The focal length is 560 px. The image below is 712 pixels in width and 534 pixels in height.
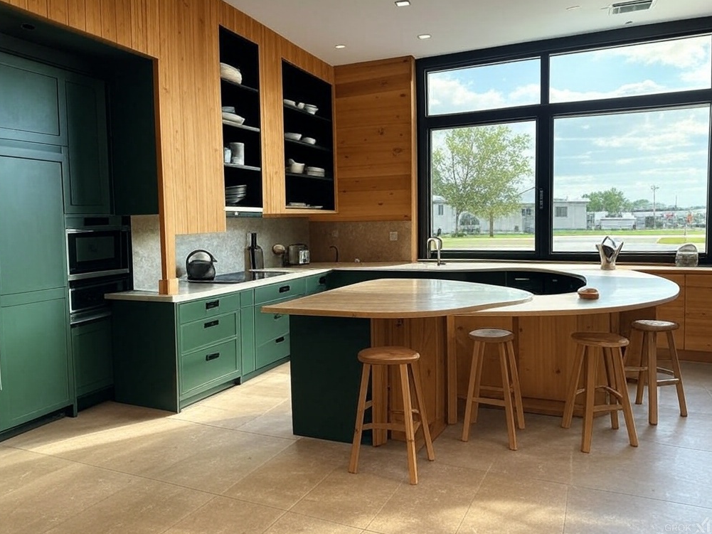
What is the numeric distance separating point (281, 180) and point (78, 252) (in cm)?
205

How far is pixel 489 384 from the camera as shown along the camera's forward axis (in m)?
3.73

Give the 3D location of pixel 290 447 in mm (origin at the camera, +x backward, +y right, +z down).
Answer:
(-3151, -369, 1020)

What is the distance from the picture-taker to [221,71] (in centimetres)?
444

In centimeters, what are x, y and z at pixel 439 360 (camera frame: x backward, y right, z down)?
(-340, 51, 57)

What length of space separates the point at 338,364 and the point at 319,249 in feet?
11.7

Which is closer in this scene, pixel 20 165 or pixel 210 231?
pixel 20 165

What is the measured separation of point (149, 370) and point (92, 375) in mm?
404

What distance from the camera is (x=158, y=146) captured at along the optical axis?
376 centimetres

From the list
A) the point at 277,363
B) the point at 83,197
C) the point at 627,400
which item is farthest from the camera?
the point at 277,363

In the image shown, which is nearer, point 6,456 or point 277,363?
point 6,456

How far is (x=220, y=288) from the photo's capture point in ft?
13.5

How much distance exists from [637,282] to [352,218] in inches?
122

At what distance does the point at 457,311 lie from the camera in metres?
2.71

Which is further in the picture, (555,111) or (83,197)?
(555,111)

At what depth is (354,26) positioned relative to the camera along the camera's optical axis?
491 centimetres

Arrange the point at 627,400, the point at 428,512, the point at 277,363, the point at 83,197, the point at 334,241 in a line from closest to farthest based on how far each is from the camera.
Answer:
the point at 428,512 < the point at 627,400 < the point at 83,197 < the point at 277,363 < the point at 334,241

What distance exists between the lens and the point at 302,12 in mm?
4557

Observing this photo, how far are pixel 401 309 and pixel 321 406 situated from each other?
2.96 feet

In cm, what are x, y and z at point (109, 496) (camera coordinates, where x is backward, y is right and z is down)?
(-262, -116, 108)

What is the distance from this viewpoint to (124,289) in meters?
4.06

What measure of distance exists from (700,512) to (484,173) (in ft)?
13.5

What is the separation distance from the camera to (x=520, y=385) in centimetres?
368
